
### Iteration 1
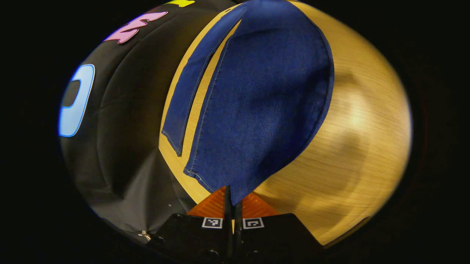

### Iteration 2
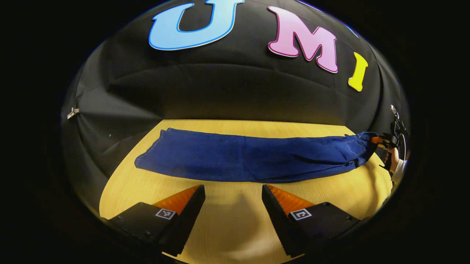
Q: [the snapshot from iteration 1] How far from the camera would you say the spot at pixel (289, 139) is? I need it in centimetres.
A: Around 9.0 cm.
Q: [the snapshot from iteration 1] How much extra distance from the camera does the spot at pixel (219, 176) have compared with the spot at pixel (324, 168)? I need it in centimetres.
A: Around 7.2 cm.
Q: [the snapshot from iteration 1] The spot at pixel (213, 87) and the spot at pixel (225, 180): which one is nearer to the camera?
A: The spot at pixel (225, 180).
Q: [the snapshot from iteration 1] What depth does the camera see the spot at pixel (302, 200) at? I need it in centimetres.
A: Around 7.7 cm.
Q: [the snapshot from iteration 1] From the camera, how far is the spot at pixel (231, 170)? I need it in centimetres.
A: Around 12.9 cm.
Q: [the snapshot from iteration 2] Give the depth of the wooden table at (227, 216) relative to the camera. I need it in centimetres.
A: Around 16.5 cm.
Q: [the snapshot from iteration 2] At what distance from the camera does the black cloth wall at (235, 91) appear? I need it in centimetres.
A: Around 38.2 cm.
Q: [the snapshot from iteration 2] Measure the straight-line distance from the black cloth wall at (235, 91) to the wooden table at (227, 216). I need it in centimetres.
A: Around 40.1 cm.
